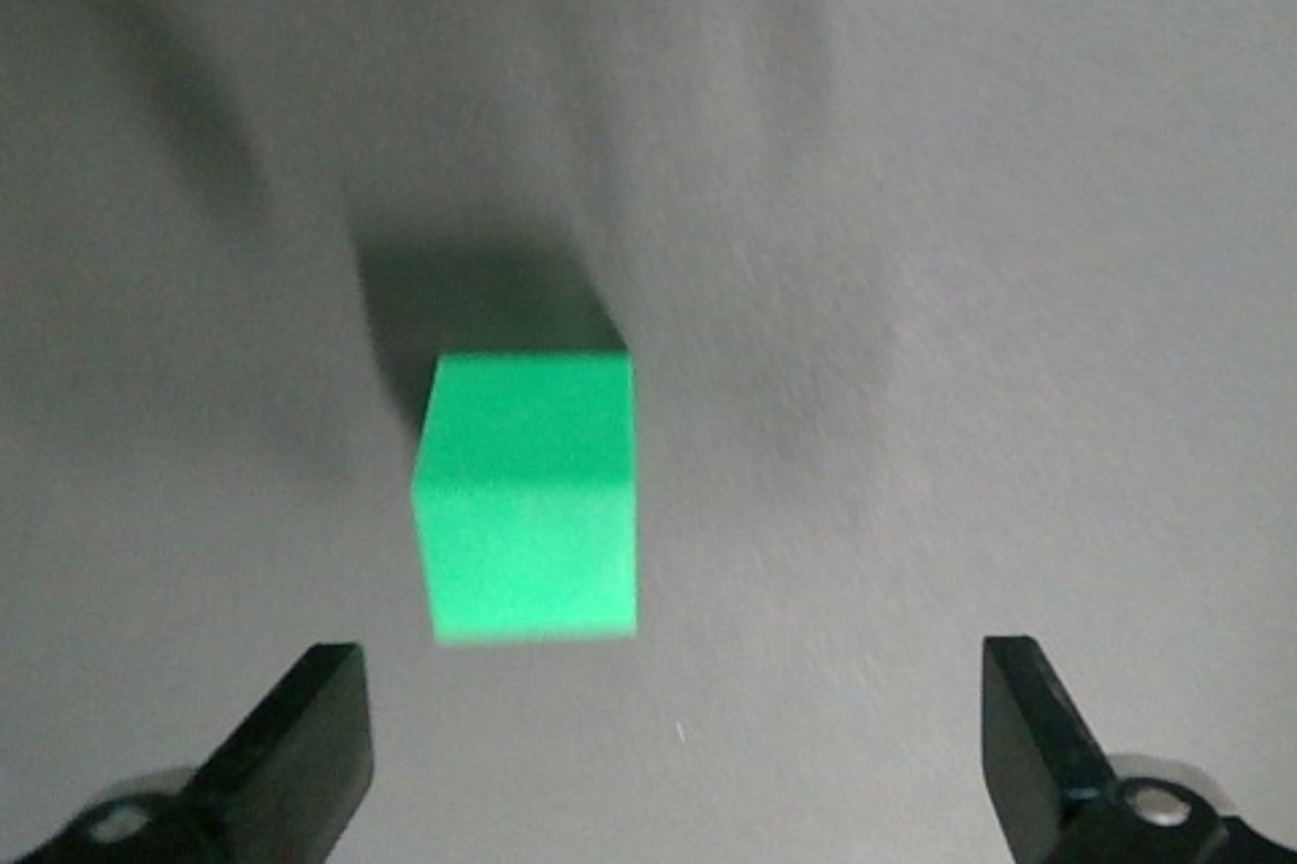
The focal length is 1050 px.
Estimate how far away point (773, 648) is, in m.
0.247
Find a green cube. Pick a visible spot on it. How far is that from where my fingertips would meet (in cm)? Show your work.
Where the fingertips would meet: at (679, 709), depth ~ 16.4 cm
Green cube: at (523, 483), depth ~ 16.6 cm
Ahead = object depth - fingertip depth = 16.6 - 16.4 = 0.2 cm
Right of the fingertips ~ -2.5 cm
Down from the fingertips ~ -3.5 cm
Total distance = sqrt(ahead**2 + right**2 + down**2) = sqrt(0.2**2 + (-2.5)**2 + (-3.5)**2) = 4.3 cm
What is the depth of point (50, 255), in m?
0.172
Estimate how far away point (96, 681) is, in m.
0.229
